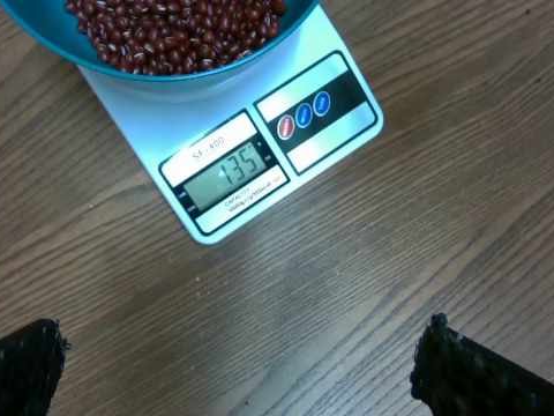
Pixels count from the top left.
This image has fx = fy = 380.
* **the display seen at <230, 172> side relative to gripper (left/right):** Left
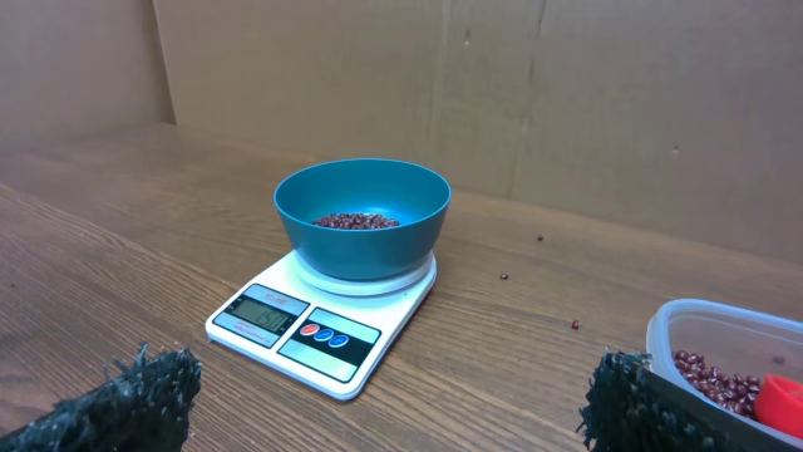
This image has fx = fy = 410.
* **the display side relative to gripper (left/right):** Left
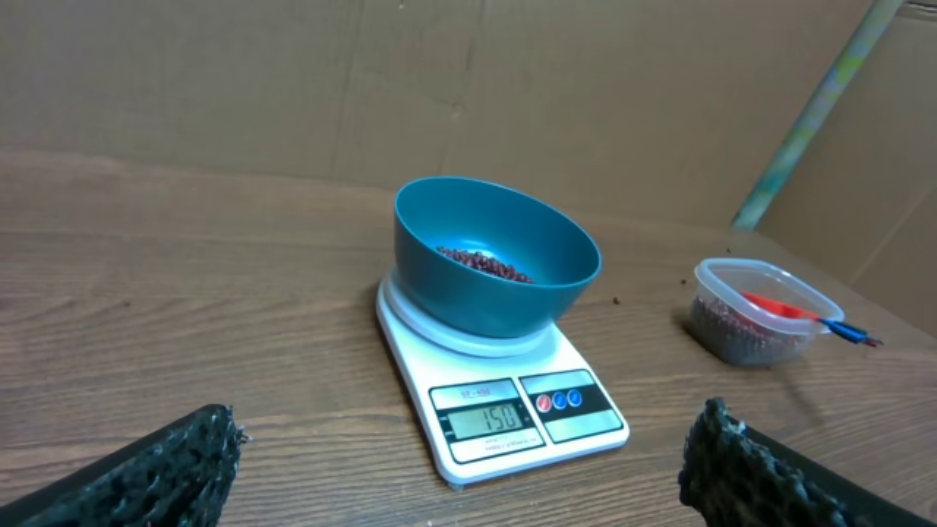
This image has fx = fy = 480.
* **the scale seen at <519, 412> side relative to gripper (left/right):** Right
